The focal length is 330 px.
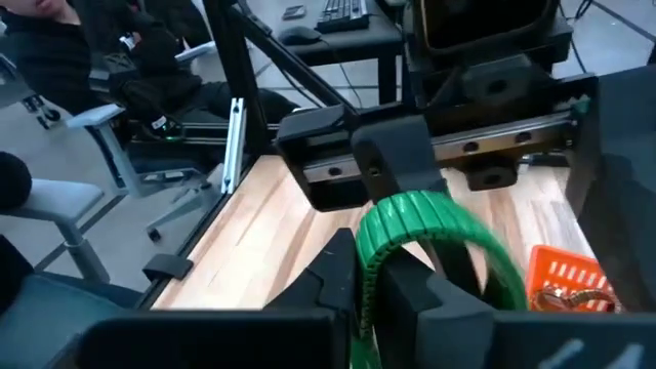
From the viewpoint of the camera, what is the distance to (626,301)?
92 mm

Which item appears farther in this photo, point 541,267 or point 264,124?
point 264,124

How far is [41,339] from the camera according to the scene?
2.057ft

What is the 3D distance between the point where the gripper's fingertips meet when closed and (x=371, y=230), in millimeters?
22

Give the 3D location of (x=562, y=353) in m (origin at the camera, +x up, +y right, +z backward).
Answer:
(-0.018, 0.026, -0.036)

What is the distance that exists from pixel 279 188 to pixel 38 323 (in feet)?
1.928

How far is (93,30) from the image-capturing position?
58.0cm

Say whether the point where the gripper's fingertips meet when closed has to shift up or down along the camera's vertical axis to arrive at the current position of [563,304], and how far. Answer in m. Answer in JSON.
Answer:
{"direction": "down", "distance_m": 0.086}

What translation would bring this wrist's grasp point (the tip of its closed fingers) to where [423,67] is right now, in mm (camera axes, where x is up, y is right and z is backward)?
(68, 29, -29)

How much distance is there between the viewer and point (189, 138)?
0.645 meters

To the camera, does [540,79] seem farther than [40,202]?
No

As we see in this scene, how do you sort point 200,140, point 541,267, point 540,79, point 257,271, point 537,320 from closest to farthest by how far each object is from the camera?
point 537,320, point 540,79, point 541,267, point 257,271, point 200,140

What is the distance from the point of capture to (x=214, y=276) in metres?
0.391

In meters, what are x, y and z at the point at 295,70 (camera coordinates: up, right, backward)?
(0.167, -0.048, -0.481)

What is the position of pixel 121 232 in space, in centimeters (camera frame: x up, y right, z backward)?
(-24.0, -107.8, -171.8)

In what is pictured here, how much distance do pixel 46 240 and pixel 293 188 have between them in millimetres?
1902

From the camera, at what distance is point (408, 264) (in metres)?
0.078

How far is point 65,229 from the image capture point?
2.309ft

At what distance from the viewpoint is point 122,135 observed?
1.214m

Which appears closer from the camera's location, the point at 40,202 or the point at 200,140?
the point at 200,140

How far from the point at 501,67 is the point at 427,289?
0.326ft

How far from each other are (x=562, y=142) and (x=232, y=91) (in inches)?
18.87

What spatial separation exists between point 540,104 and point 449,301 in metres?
0.107

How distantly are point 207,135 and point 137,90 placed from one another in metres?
0.150

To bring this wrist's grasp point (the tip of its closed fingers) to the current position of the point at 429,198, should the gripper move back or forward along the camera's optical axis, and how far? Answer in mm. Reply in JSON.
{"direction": "back", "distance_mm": 18}

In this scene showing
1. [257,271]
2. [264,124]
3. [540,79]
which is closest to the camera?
[540,79]

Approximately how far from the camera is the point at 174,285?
0.387 meters
